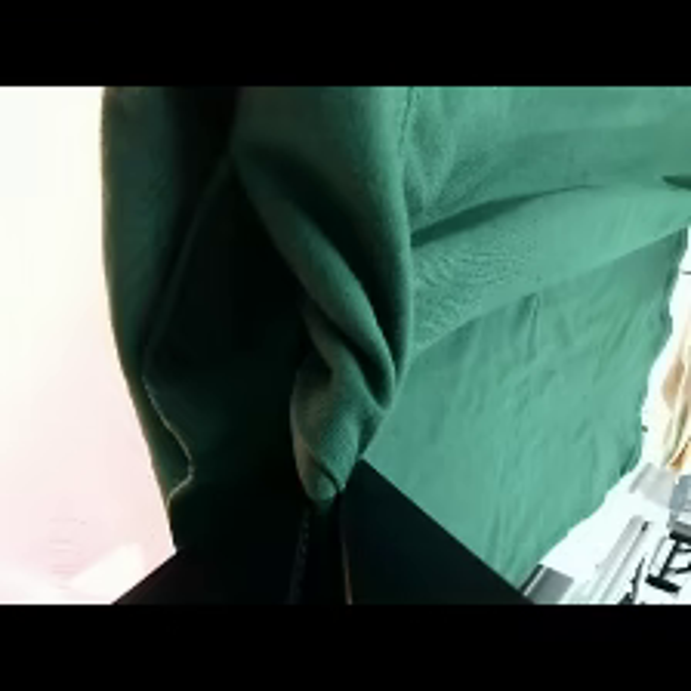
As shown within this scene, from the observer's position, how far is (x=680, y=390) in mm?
893

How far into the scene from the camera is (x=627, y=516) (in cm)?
82.6

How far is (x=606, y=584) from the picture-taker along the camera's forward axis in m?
0.786

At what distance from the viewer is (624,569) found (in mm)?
813

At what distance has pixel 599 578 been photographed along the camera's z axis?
0.786 m
